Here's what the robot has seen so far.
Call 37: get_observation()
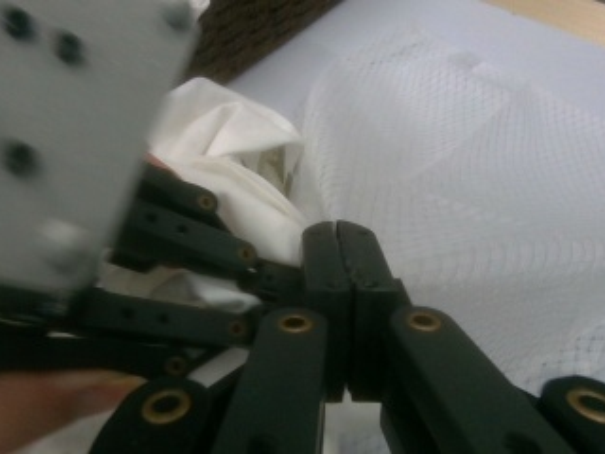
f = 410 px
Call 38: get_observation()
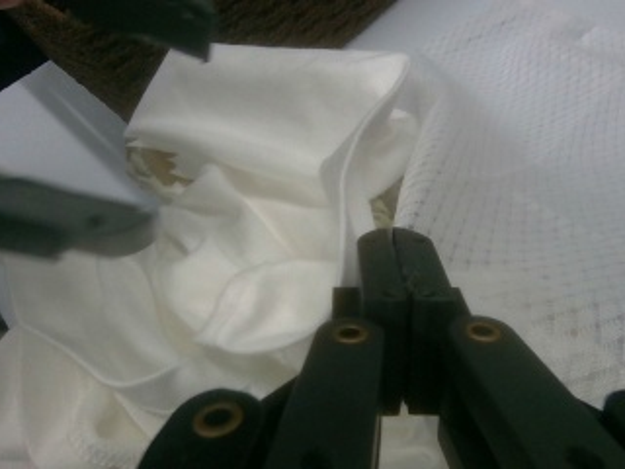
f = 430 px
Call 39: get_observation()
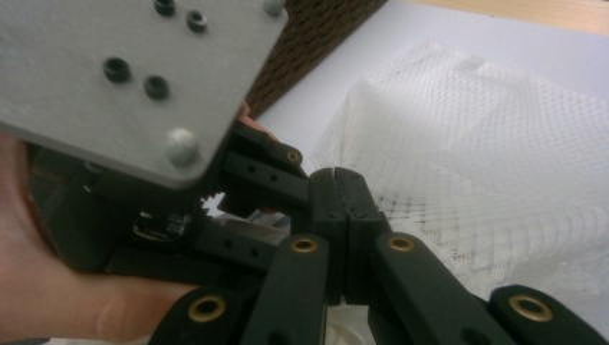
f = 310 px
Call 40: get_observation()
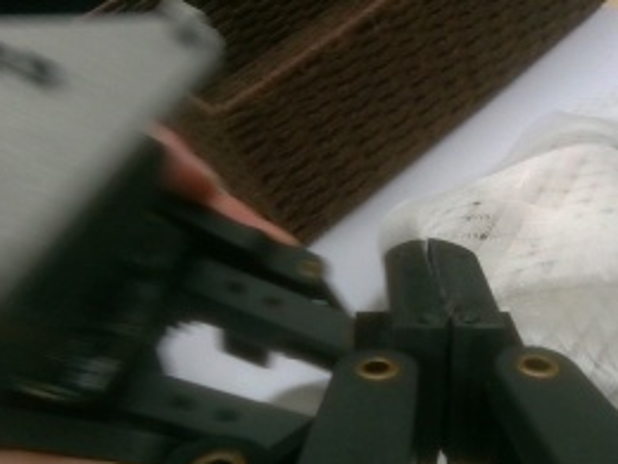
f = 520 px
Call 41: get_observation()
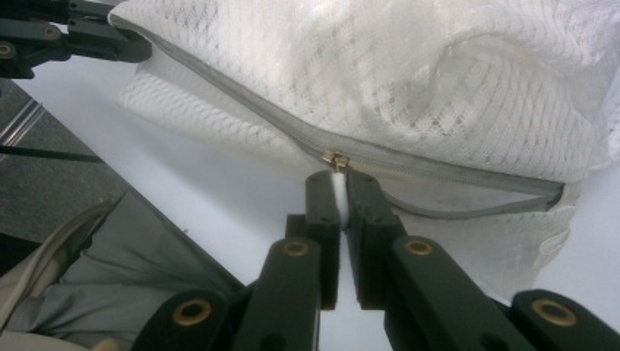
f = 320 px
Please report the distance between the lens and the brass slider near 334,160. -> 10.6 centimeters
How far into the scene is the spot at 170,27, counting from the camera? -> 11.8 centimeters
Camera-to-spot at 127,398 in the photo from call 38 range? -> 18.6 centimeters
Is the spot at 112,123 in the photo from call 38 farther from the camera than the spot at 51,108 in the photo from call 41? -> yes
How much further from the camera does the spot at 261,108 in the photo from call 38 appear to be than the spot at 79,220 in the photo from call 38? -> 7.1 centimeters
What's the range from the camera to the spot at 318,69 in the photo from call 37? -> 34.2 centimeters
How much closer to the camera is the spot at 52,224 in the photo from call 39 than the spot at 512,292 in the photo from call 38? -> 12.3 centimeters
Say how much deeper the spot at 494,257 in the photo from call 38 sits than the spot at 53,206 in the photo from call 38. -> 9.5 centimeters
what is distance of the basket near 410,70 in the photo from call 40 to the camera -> 33.7 centimeters
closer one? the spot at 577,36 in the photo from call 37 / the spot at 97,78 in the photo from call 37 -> the spot at 97,78 in the photo from call 37
